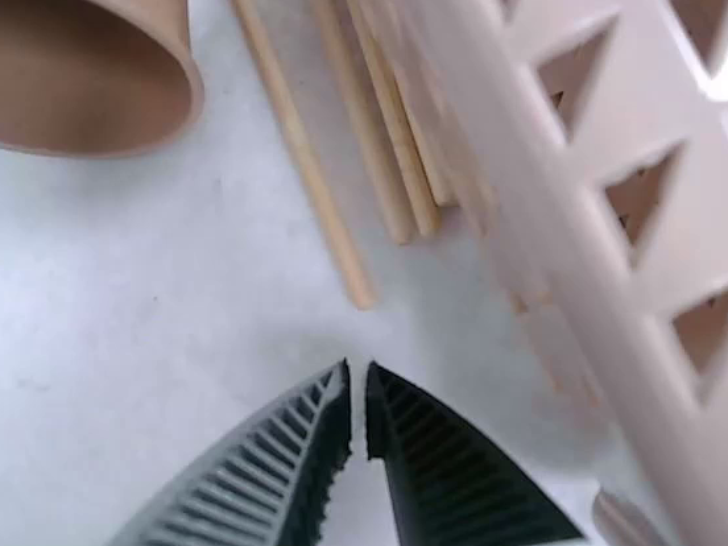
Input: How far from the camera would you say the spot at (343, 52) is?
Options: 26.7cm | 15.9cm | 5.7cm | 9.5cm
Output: 15.9cm
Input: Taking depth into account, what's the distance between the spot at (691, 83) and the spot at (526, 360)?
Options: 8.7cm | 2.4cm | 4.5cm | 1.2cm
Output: 8.7cm
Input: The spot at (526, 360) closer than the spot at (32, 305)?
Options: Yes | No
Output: Yes
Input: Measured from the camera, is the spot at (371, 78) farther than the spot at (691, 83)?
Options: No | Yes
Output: Yes
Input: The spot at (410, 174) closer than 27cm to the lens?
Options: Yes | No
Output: Yes
